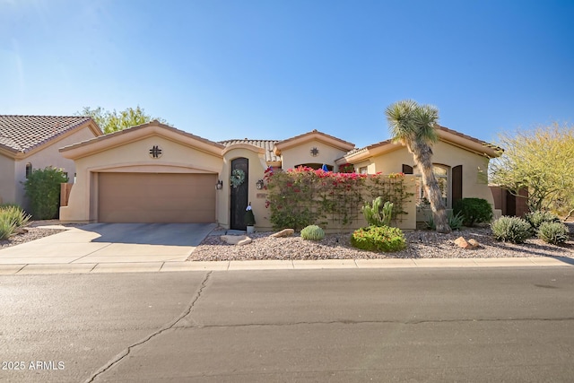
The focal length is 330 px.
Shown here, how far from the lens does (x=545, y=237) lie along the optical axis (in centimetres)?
1005

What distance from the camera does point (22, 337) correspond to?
3951mm

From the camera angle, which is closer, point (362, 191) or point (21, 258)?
point (21, 258)

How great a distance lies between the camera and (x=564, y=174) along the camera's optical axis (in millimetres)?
11438

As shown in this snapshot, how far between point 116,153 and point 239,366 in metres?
13.0

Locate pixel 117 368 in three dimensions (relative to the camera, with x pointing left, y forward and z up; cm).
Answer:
(169, 332, -177)

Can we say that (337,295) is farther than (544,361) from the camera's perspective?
Yes

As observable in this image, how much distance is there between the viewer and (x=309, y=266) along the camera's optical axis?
761cm

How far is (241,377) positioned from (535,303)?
479cm

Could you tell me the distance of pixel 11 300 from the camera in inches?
204

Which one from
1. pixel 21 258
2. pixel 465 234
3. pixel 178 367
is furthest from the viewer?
pixel 465 234

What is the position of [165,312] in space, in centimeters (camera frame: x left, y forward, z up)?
(176, 480, -175)

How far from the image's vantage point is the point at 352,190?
38.3ft

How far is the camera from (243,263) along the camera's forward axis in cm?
782

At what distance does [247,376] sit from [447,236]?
9344mm

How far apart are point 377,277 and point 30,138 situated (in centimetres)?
1895

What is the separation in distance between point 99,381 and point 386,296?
419cm

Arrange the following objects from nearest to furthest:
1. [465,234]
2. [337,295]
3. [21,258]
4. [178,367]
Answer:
[178,367]
[337,295]
[21,258]
[465,234]

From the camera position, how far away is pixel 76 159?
1379 cm

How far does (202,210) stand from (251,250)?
20.8 ft

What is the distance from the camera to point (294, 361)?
11.4 feet

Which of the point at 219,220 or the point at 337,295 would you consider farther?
the point at 219,220

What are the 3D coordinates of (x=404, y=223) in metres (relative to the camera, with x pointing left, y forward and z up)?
(-4.22, 11.96, -1.16)
